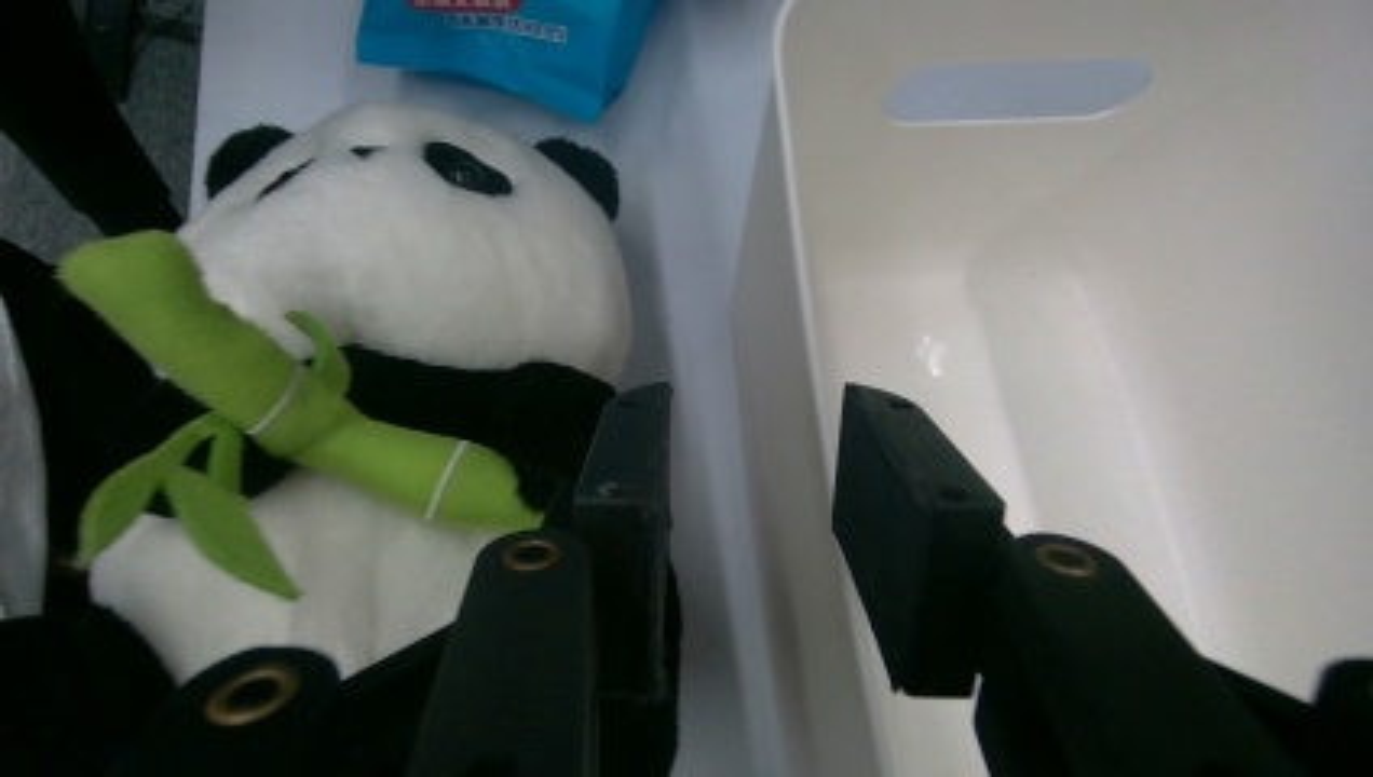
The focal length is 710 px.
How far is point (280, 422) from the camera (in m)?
0.14
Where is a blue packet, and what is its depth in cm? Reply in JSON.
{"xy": [500, 40], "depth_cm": 29.3}
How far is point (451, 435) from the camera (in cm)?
17.2
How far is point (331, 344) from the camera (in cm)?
16.0
